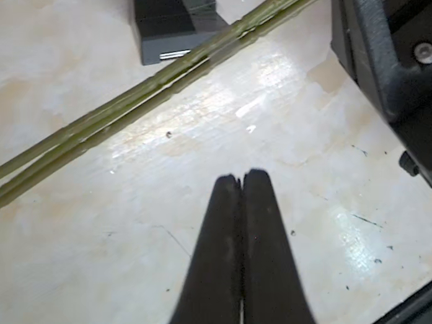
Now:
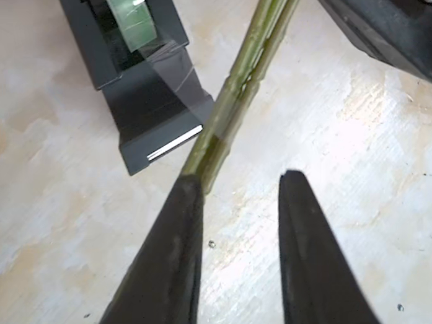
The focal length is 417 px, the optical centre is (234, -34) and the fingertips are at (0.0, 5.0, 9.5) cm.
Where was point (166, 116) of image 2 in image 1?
[179, 29]
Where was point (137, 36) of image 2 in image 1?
out of view
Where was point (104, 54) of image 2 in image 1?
out of view
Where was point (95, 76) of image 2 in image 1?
out of view
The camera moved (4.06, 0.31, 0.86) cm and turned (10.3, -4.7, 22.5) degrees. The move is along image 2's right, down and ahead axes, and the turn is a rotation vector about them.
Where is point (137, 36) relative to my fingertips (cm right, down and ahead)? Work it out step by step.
In image 1: out of view, so can't triangulate
Depth by eye ≈ 17.4 cm
Right of the camera = (x − centre x) × depth ÷ focal length = (137 − 234) × 17.4 ÷ 417 = -4.0 cm
Down from the camera = (y − centre y) × depth ÷ focal length = (36 − (-34)) × 17.4 ÷ 417 = 2.9 cm
From the fingertips = (right, down, depth) − fingertips = (-4.0, 2.9, 17.4) − (0.0, 5.0, 9.5) = (-4.0, -2.1, 7.9) cm
Between the fingers? no
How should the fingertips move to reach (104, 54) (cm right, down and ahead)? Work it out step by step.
In image 1: out of view, so can't triangulate
Depth by eye ≈ 17.3 cm
Right of the camera ≈ -5.4 cm
Down from the camera ≈ 3.4 cm
From the fingertips = (right, down, depth) − fingertips = (-5.4, 3.4, 17.3) − (0.0, 5.0, 9.5) = (-5.4, -1.6, 7.8) cm
Between the fingers? no
